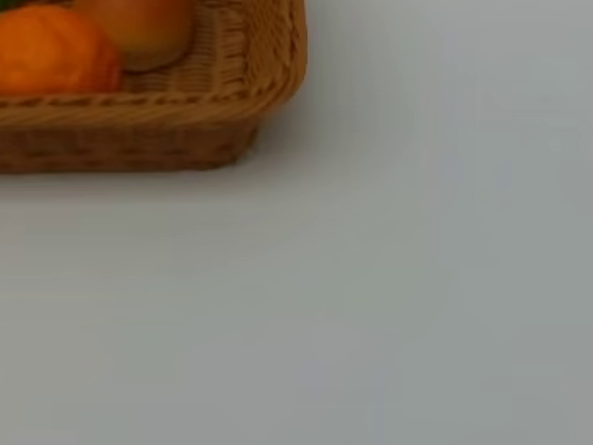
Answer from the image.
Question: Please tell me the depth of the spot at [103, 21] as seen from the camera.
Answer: 56.0 cm or so.

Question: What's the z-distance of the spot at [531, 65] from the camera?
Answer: 60.7 cm.

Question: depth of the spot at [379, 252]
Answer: 50.5 cm or so.

